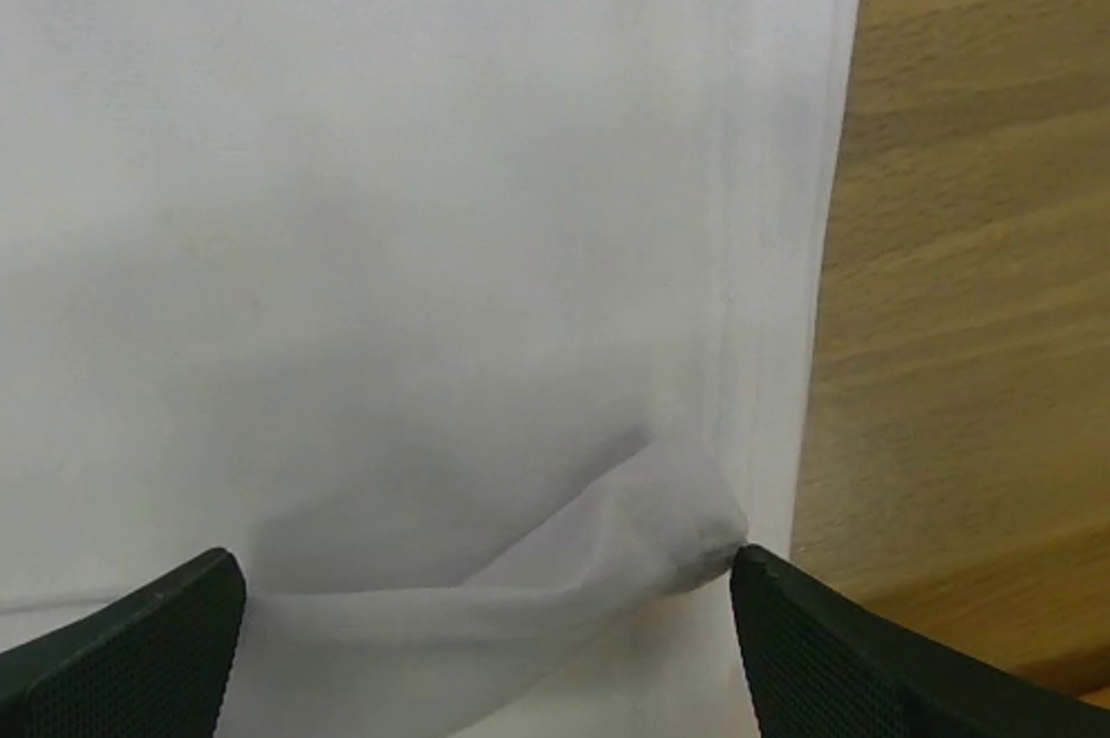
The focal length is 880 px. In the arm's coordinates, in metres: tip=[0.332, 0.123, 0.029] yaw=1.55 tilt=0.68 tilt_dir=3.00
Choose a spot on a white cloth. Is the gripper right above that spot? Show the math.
White cloth: at (368, 253)
Where the gripper would land: (476, 546)
Error right in the image ≈ -0.017 m
Error up in the image ≈ 0.054 m
Image right, in the arm's axes = (cos(yaw), sin(yaw)) = (cos(1.55), sin(1.55)) = (0.021, 1.000)
Image up, in the arm's axes = (-sin(yaw), cos(yaw)) = (-1.000, 0.021)
Move = error right × image right + error up × image up = -0.017 × (0.021, 1.000) + 0.054 × (-1.000, 0.021) = (-0.054, -0.016) m
Goal = tip + move = (0.332, 0.123) + (-0.054, -0.016) = (0.278, 0.107) m
Distance to move = √((-0.054)² + (-0.016)²) = 0.056 m
Lined up (within 0.02 m)? 0.056 ≥ 0.02, so no
